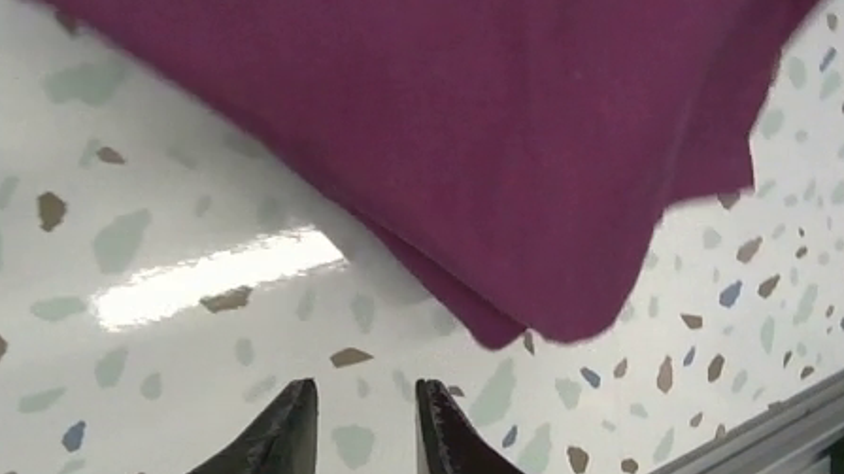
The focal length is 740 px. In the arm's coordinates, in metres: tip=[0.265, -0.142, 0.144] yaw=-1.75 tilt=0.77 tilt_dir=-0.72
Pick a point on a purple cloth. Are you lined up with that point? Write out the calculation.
Purple cloth: at (503, 23)
Spot straight below the gripper: (215, 267)
Error right in the picture ≈ 0.093 m
Error up in the picture ≈ 0.085 m
Picture right, in the arm's axes = (cos(yaw), sin(yaw)) = (cos(-1.75), sin(-1.75)) = (-0.178, -0.984)
Picture up, in the arm's axes = (-sin(yaw), cos(yaw)) = (0.984, -0.178)
Move = error right × picture right + error up × picture up = 0.093 × (-0.178, -0.984) + 0.085 × (0.984, -0.178) = (0.067, -0.107) m
Target = tip + move = (0.265, -0.142) + (0.067, -0.107) = (0.332, -0.249) m
Length of the move = √(0.067² + (-0.107)²) = 0.126 m
Lined up (within 0.02 m)? 0.126 ≥ 0.02, so no
